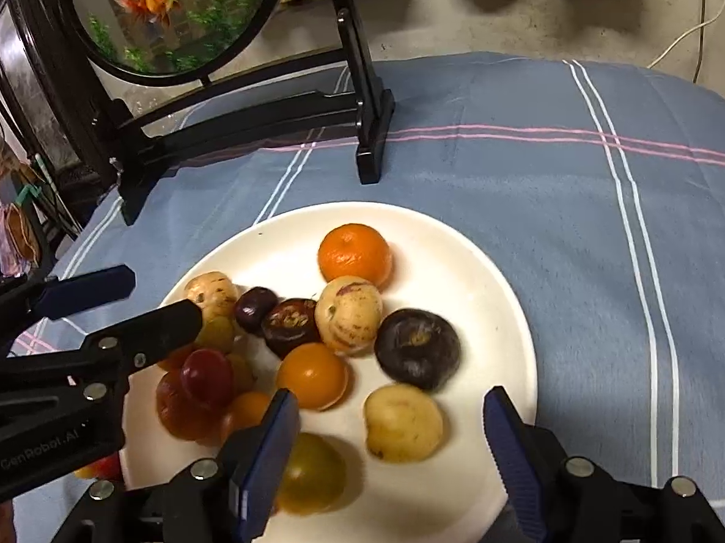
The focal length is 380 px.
open gripper how much for the pale yellow fruit?
~3.7 cm.
What's the distance from my viewpoint to the pale yellow fruit?
~15.6 cm.
need distance the plate at (460,267) to the pale yellow fruit at (403,423)
~9.9 cm.
